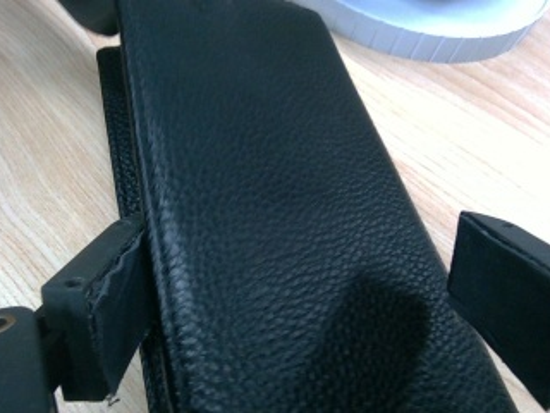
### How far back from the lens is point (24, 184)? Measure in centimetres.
That's 12.9 cm.

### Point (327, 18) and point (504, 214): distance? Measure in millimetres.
My estimate is 121 mm.

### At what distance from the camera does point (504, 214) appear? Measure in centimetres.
Looks like 15.1 cm.

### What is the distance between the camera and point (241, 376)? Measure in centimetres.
Maybe 6.6 cm.

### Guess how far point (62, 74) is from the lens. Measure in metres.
Somewhere near 0.153 m.

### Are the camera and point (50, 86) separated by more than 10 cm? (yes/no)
yes

